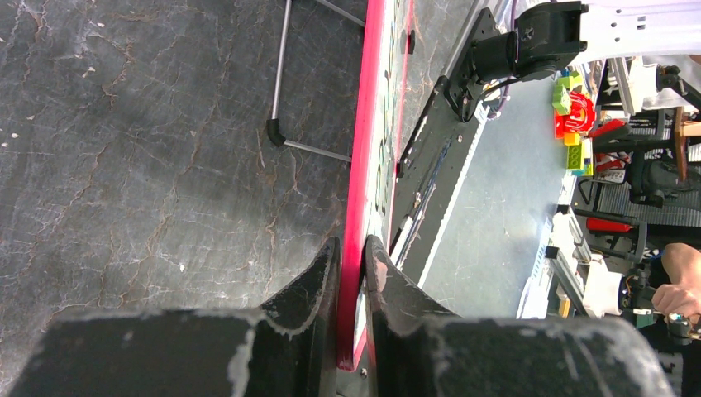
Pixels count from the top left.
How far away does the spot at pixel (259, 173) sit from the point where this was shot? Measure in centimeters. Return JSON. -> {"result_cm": 32.1}
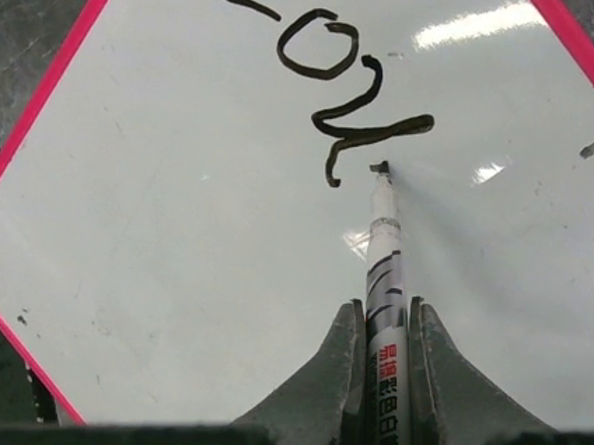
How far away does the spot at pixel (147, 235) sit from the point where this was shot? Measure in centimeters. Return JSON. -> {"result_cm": 25.4}
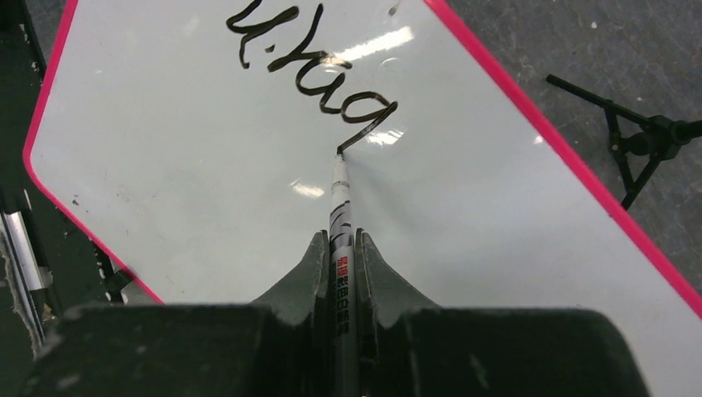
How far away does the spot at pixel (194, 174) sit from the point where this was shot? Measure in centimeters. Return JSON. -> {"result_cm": 22.6}
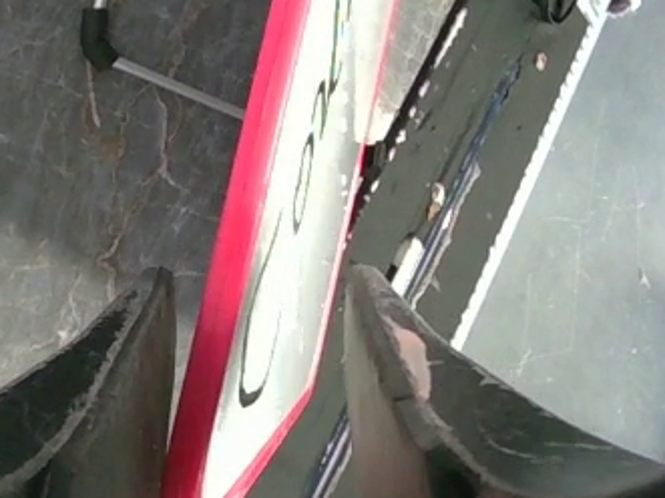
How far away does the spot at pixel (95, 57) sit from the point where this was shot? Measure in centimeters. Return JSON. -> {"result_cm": 34.7}
